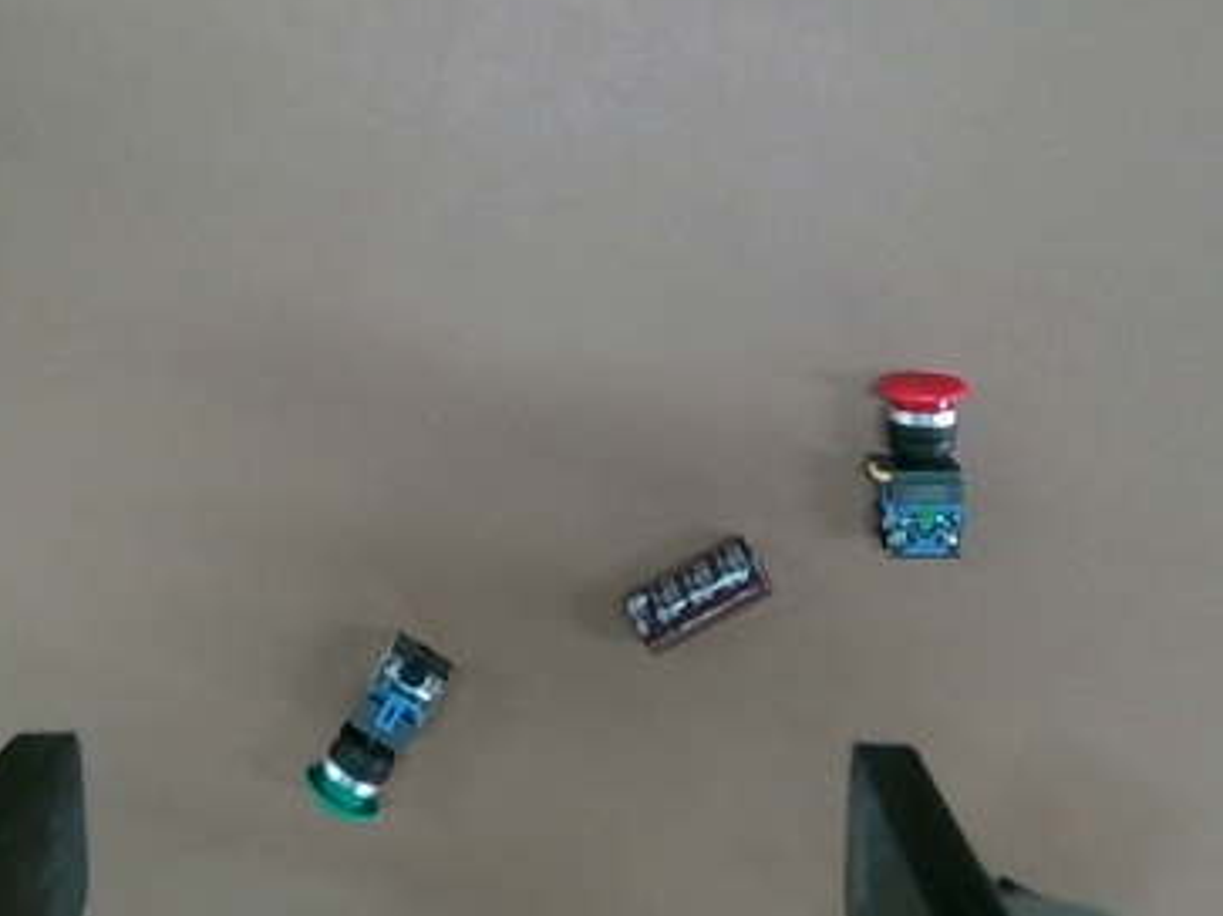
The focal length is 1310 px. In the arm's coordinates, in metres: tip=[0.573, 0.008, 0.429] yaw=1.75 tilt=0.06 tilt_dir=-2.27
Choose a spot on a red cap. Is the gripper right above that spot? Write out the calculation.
Red cap: pixel (918, 395)
Where the gripper would land: (570, 368)
Gap right in the picture ~ 0.153 m
Gap up in the picture ~ -0.012 m
Picture right, in the arm's axes = (cos(yaw), sin(yaw)) = (cos(1.75), sin(1.75)) = (-0.178, 0.984)
Picture up, in the arm's axes = (-sin(yaw), cos(yaw)) = (-0.984, -0.178)
Move = gap right * picture right + gap up * picture up = 0.153 * (-0.178, 0.984) + (-0.012) * (-0.984, -0.178) = (-0.015, 0.153) m
Target = tip + move = (0.573, 0.008) + (-0.015, 0.153) = (0.558, 0.161) m
Distance to move = sqrt((-0.015)**2 + 0.153**2) = 0.154 m
Lined up (within 0.02 m)? 0.154 >= 0.02, so no
